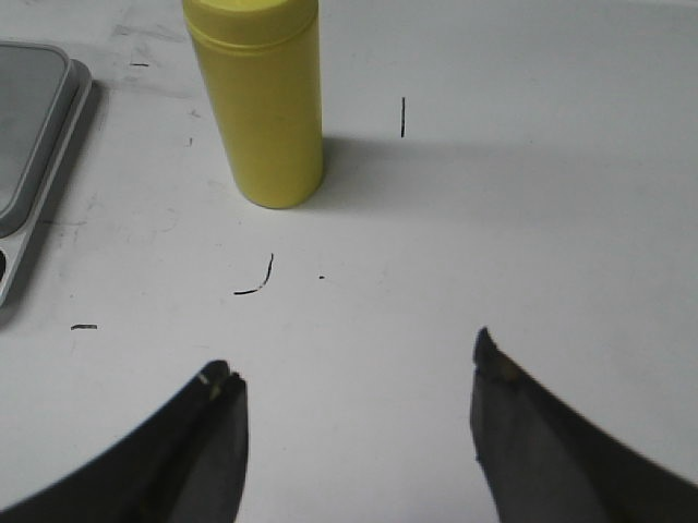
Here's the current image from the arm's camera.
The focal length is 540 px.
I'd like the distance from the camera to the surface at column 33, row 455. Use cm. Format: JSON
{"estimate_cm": 29.6}
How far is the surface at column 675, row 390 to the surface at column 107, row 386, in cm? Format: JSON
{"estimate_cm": 33.1}
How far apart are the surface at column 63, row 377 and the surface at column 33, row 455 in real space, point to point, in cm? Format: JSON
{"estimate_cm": 4.3}
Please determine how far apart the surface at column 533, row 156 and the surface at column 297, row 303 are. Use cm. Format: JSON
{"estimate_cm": 20.2}
